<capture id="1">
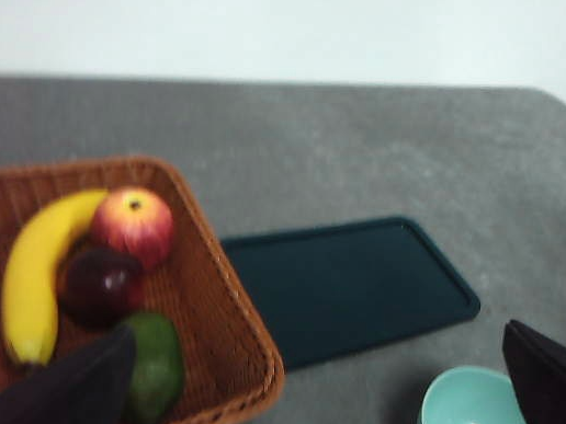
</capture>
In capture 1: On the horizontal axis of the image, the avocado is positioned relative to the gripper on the left.
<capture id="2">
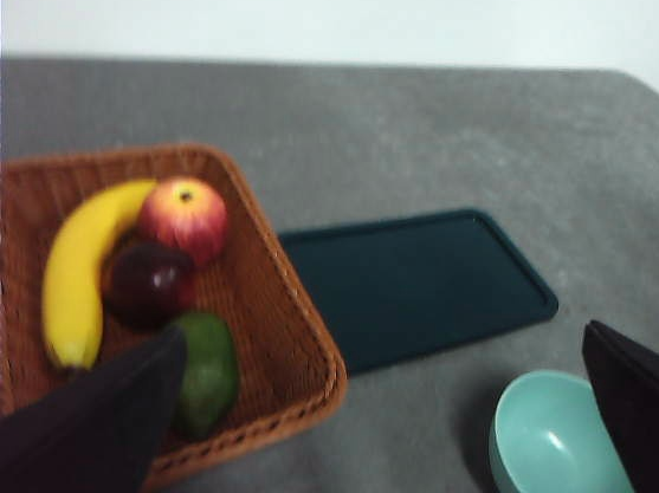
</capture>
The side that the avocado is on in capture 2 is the left.
